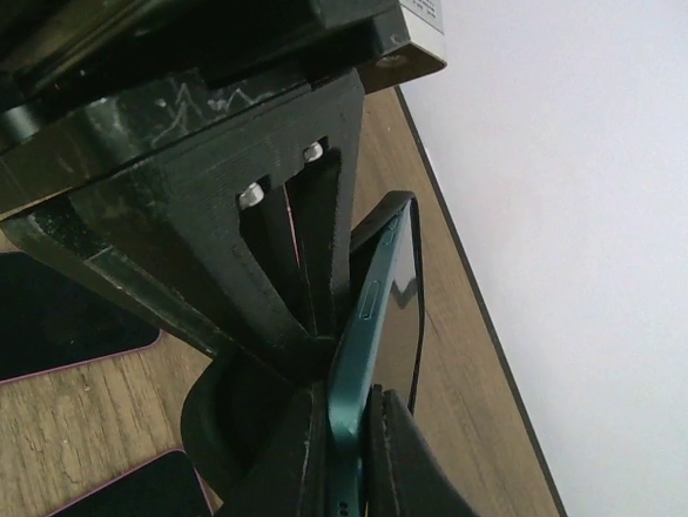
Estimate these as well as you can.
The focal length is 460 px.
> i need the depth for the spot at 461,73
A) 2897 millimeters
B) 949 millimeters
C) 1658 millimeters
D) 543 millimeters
D
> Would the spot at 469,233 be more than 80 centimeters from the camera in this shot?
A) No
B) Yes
A
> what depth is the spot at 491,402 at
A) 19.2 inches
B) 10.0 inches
A
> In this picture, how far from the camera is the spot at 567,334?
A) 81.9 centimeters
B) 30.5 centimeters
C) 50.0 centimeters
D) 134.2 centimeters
C
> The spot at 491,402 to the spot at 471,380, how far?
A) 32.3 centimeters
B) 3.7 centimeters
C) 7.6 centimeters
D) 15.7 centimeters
B
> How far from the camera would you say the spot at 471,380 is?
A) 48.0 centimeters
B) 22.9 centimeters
A
